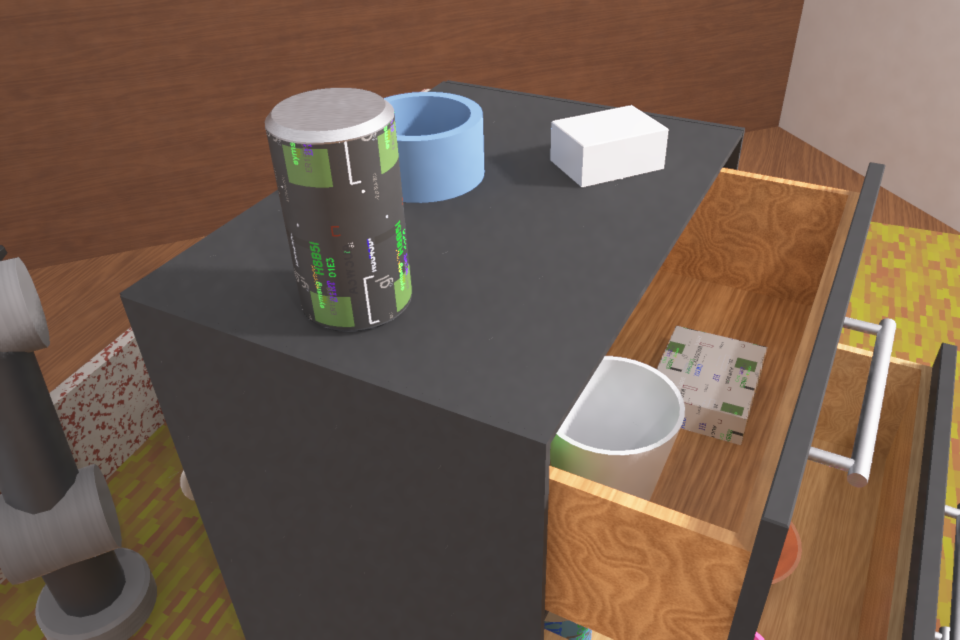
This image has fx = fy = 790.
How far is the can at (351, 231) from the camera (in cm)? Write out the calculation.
Physical span ≈ 13.2 cm
Edge pixels: (323, 89), (371, 328)
Apparent span = √((371 - 323)² + (328 - 89)²) = 244 px
Distance from the camera = focal length · physical span / apparent span = 790 · 13.2 / 244 = 42.7 cm
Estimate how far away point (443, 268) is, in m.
0.505
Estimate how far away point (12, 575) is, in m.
0.706
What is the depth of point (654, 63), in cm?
334.5
